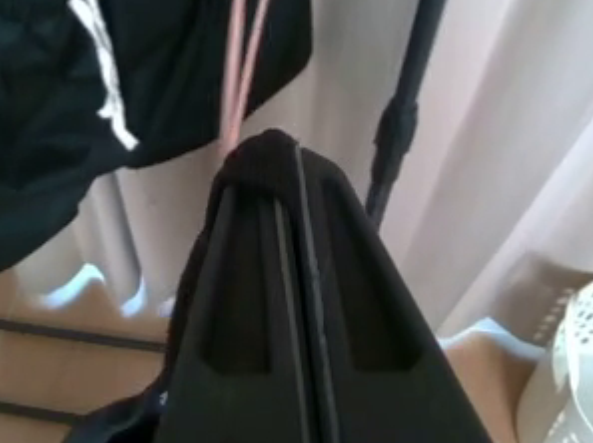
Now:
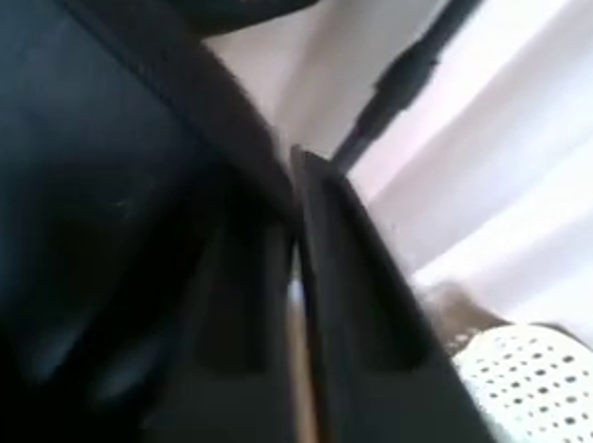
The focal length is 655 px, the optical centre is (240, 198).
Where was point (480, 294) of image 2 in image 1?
[561, 258]
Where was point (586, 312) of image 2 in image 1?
out of view
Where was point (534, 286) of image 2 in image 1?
out of view
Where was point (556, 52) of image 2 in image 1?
[532, 31]
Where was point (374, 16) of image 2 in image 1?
[359, 61]
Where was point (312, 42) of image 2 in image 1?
[316, 98]
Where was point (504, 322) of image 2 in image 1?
out of view
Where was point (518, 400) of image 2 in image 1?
out of view
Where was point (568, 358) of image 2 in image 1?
out of view
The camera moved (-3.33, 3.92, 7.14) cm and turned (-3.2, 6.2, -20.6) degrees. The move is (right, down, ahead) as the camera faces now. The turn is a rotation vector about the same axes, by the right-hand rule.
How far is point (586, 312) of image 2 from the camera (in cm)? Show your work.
Same point in image 1: out of view, so can't triangulate
Estimated depth ≈ 98.6 cm
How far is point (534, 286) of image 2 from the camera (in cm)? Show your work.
Same point in image 1: out of view, so can't triangulate
Estimated depth ≈ 97.0 cm
